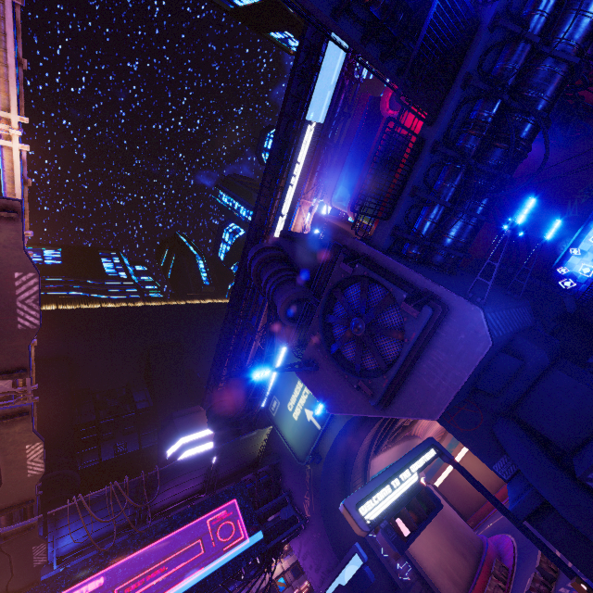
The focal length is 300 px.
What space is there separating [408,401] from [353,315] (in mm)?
3549

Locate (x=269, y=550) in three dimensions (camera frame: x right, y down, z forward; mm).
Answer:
(-1916, 17826, 20781)

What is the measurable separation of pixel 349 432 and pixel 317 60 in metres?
41.6

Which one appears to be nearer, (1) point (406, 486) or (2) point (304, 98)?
(1) point (406, 486)

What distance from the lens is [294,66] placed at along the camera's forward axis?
39781 mm

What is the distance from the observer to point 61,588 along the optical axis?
47.3ft

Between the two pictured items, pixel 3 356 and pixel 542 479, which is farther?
pixel 542 479

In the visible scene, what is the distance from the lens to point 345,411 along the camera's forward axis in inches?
496

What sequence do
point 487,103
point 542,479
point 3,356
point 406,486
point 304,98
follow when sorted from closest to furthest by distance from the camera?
point 3,356 → point 406,486 → point 487,103 → point 542,479 → point 304,98

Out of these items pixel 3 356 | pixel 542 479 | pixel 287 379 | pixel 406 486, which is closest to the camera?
pixel 3 356

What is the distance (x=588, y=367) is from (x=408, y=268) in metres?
10.0

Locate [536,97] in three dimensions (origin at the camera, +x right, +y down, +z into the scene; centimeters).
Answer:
(786, -649, 969)

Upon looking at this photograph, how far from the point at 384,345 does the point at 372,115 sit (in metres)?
34.9

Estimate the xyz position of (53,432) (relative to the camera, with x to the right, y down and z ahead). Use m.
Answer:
(-49.81, 27.80, 60.72)

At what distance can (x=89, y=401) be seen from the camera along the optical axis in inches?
2793

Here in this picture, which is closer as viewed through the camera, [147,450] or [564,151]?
[564,151]

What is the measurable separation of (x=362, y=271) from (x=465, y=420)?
30.1ft

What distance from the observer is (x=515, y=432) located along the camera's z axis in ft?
38.9

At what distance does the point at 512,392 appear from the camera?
10.4m

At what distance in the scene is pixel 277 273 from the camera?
2039cm

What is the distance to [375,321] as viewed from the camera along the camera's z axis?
1070 cm

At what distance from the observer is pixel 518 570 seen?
21969 millimetres

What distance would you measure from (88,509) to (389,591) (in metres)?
19.0
